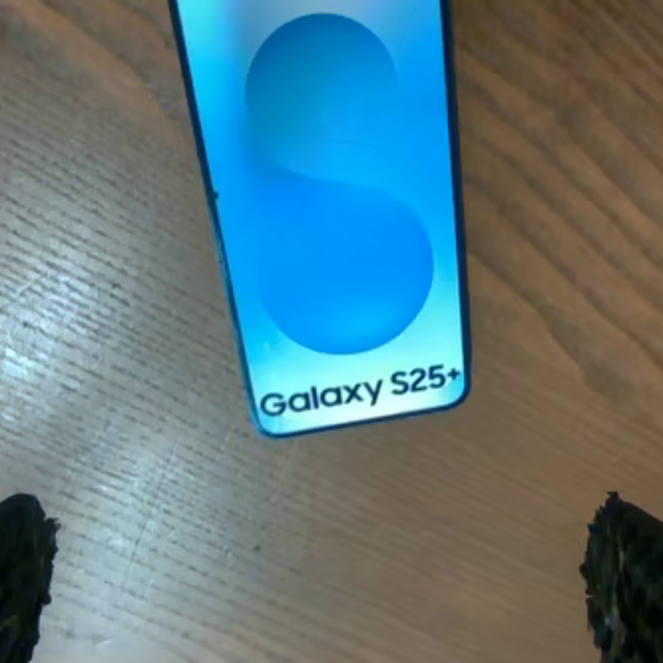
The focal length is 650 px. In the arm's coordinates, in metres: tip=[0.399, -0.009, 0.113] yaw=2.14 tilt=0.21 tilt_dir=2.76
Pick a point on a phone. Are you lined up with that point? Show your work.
Phone: at (313, 36)
Spot straight below the gripper: (261, 295)
Offset right in the picture ≈ 0.016 m
Offset up in the picture ≈ 0.075 m
Picture right, in the arm's axes = (cos(yaw), sin(yaw)) = (cos(2.14), sin(2.14)) = (-0.539, 0.842)
Picture up, in the arm's axes = (-sin(yaw), cos(yaw)) = (-0.842, -0.539)
Move = offset right * picture right + offset up * picture up = 0.016 * (-0.539, 0.842) + 0.075 * (-0.842, -0.539) = (-0.072, -0.027) m
Goal = tip + move = (0.399, -0.009) + (-0.072, -0.027) = (0.327, -0.036) m
Distance to move = sqrt((-0.072)^2 + (-0.027)^2) = 0.077 m
Lined up (within 0.02 m)? 0.077 >= 0.02, so no
